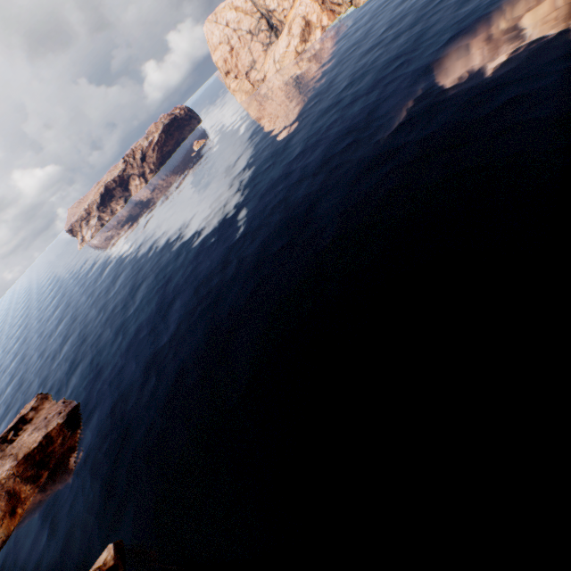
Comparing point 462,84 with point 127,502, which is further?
point 462,84

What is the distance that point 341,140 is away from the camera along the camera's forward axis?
4606 cm

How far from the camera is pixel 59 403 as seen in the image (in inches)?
2026

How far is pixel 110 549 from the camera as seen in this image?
2348 cm

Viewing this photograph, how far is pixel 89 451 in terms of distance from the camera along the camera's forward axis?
3769cm

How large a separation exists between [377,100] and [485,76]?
16.6m

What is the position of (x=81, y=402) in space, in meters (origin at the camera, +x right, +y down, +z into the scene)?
(-33.90, 19.51, 47.47)

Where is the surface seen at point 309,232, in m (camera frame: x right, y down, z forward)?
(3.04, -6.82, 36.69)

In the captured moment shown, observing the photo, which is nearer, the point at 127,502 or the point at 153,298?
the point at 127,502

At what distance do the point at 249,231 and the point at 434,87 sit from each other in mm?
32663

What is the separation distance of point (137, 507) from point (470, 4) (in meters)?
82.8

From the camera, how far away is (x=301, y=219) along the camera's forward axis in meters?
39.7

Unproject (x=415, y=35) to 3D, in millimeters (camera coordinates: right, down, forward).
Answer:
(23942, -46156, 52656)

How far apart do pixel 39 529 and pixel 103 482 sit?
11.8 metres

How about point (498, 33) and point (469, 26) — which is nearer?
point (498, 33)

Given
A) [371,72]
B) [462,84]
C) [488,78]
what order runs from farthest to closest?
[371,72]
[462,84]
[488,78]

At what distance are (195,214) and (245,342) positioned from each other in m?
47.8

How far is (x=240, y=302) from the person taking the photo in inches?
1452

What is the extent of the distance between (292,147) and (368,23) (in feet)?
163

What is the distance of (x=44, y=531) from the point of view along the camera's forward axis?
111ft

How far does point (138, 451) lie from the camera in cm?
3192

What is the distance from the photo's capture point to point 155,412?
34.2 m

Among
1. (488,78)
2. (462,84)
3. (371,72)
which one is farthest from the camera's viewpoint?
(371,72)
